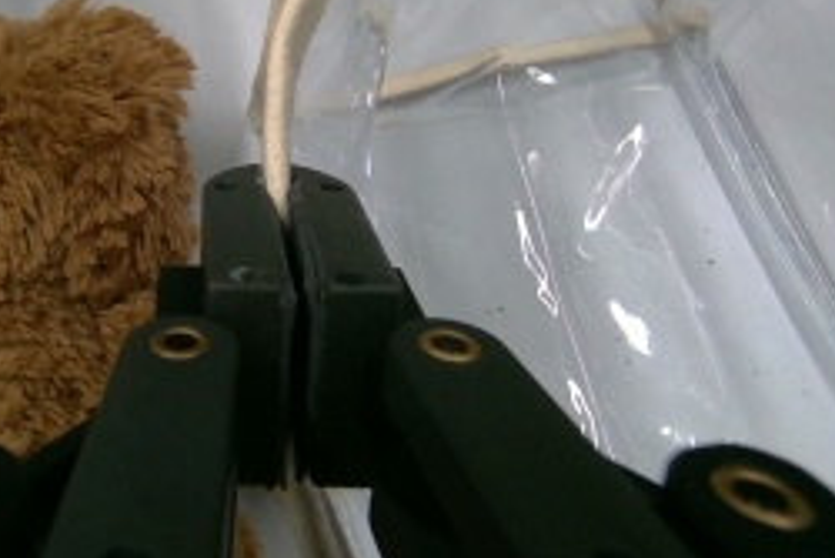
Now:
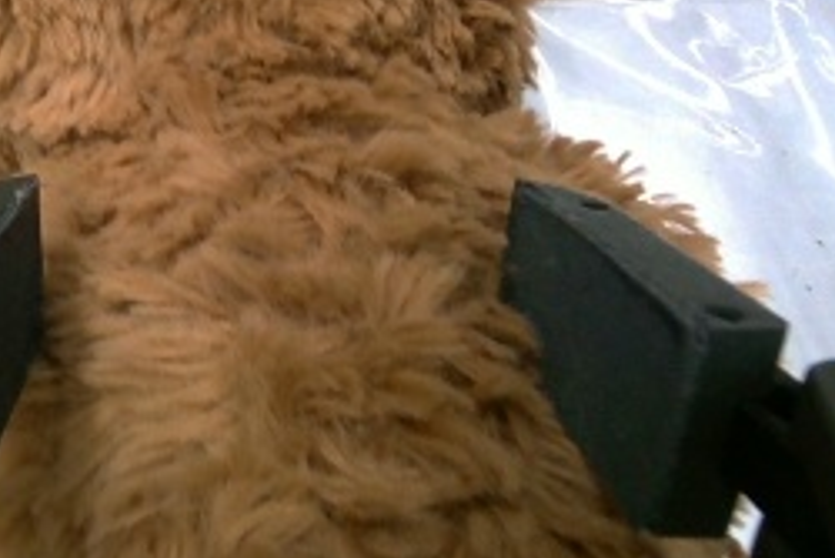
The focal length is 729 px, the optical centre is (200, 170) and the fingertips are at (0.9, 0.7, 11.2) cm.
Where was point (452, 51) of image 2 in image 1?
[83, 270]
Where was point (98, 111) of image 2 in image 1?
out of view
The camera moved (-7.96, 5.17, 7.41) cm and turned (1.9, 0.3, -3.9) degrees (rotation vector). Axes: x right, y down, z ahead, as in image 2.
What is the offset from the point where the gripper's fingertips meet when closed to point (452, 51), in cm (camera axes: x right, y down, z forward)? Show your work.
In image 1: (83, 270)
Lens distortion: small
With the camera's turn undone = (83, 270) rotated by (-1.9, -0.3, 3.9) degrees = (71, 286)
Shift in x = 71 - 452 = -381 px
Pixels from centre = 71 - 200 = -129 px
Depth = (focal length × move right - pixels from centre × move ahead) / shift = (729 × (-7.96) - (-129) × 7.41) / (-381) = (-5802.84 - (-955.89)) / (-381) = -4846.95 / (-381) = 12.7 cm
Right of the camera = (x - centre x) × depth / focal length = (452 - 200) × 12.7 / 729 = 4.4 cm
Down from the camera = (y - centre y) × depth / focal length = (51 - 170) × 12.7 / 729 = -2.1 cm
Offset = (right, down, depth) - fingertips = (4.4, -2.1, 12.7) - (0.9, 0.7, 11.2) = (3.5, -2.8, 1.5) cm
Between the fingers? no
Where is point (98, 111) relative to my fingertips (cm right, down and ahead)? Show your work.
In image 1: out of view, so can't triangulate
Estimated depth ≈ 11.9 cm
Right of the camera = (x - centre x) × depth / focal length = (98 - 200) × 11.9 / 729 = -1.7 cm
Down from the camera = (y - centre y) × depth / focal length = (111 - 170) × 11.9 / 729 = -1.0 cm
Offset = (right, down, depth) - fingertips = (-1.7, -1.0, 11.9) - (0.9, 0.7, 11.2) = (-2.6, -1.7, 0.7) cm
Between the fingers? maybe
